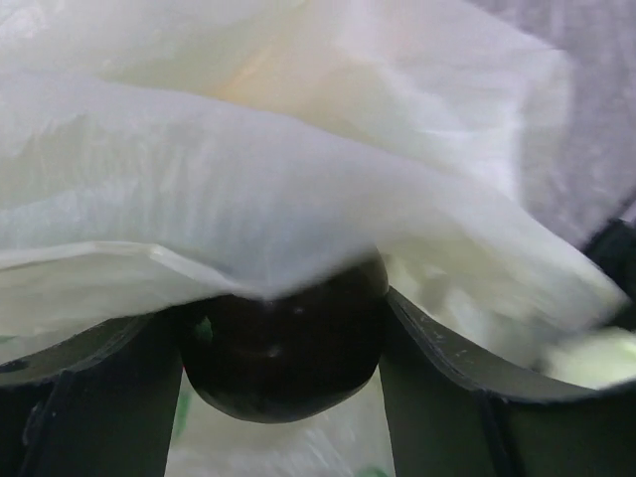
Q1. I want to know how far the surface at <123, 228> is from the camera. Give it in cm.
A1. 12 cm

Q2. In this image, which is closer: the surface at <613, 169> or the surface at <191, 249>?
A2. The surface at <191, 249>

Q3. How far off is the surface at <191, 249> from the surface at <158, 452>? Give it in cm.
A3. 5 cm

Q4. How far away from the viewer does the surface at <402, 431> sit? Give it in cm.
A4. 11 cm

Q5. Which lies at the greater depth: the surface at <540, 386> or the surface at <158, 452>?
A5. The surface at <158, 452>

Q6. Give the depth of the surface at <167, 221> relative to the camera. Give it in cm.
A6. 12 cm

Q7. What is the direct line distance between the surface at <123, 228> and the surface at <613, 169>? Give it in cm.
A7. 37 cm

